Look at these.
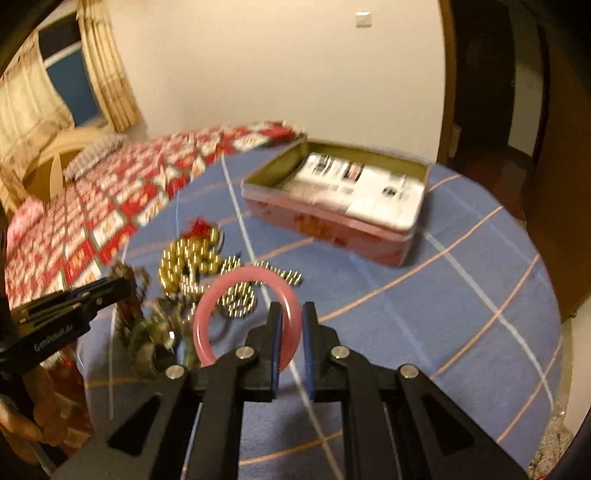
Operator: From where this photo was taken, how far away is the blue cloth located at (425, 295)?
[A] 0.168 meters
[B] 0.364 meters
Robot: [A]
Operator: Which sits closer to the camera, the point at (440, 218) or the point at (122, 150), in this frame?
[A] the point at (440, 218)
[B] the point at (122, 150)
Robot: [A]
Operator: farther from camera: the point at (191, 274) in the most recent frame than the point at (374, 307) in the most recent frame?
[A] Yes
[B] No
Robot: [A]
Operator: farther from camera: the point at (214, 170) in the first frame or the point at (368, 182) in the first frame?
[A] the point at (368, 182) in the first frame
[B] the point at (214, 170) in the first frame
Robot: [B]
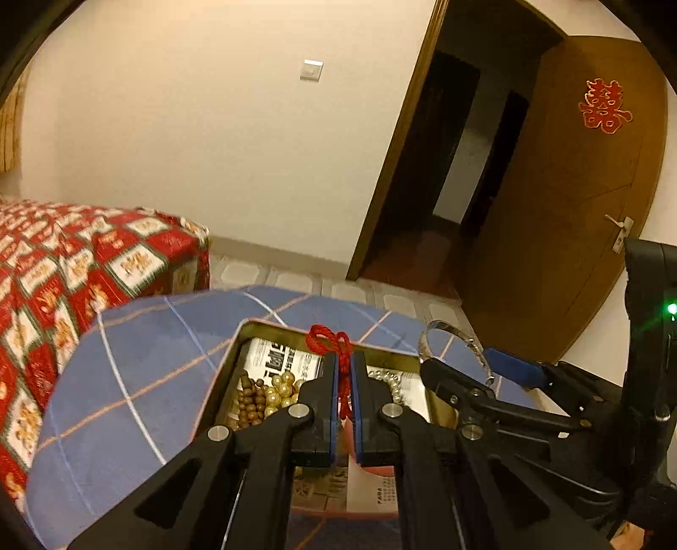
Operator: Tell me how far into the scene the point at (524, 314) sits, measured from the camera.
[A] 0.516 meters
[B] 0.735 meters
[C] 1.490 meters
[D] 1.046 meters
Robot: [D]
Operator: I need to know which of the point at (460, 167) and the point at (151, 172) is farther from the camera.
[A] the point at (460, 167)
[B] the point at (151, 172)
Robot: [A]
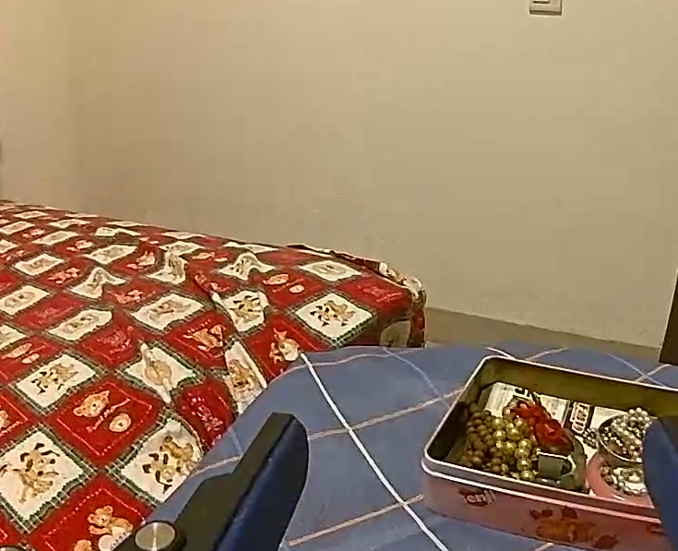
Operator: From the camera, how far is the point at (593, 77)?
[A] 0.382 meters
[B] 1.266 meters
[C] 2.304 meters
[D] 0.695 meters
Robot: [B]
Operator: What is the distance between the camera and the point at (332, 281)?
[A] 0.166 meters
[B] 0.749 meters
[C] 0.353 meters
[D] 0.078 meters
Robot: [B]
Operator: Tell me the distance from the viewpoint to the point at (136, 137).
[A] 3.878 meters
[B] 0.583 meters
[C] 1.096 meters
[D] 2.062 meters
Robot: [D]
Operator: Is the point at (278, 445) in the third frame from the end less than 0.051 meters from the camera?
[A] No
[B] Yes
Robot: [A]
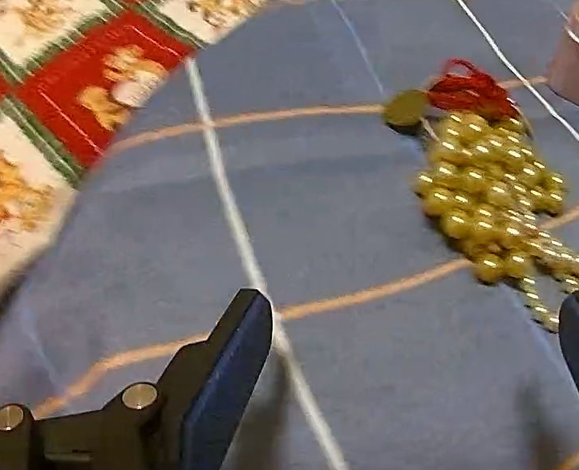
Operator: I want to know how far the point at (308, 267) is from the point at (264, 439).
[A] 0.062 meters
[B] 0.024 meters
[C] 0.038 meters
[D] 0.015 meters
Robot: [A]
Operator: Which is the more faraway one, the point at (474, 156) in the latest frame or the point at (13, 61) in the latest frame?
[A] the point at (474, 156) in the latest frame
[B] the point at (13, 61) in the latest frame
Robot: [B]
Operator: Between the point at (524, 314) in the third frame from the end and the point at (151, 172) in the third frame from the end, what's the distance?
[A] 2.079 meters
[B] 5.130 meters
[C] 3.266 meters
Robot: [A]
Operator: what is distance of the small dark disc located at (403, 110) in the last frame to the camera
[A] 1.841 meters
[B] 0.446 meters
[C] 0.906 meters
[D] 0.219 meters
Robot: [D]
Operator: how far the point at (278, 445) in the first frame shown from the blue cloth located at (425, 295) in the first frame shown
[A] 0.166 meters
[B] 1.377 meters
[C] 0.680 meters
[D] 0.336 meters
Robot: [A]
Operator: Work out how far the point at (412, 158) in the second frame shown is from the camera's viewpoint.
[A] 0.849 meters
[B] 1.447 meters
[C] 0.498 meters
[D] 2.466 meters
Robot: [D]
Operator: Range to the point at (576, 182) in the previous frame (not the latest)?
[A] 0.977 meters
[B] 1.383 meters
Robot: [B]
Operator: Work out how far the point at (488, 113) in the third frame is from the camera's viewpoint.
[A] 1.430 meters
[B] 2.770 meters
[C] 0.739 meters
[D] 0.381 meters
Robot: [A]
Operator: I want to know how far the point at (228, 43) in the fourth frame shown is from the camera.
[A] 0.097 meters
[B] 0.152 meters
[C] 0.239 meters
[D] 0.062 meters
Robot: [C]
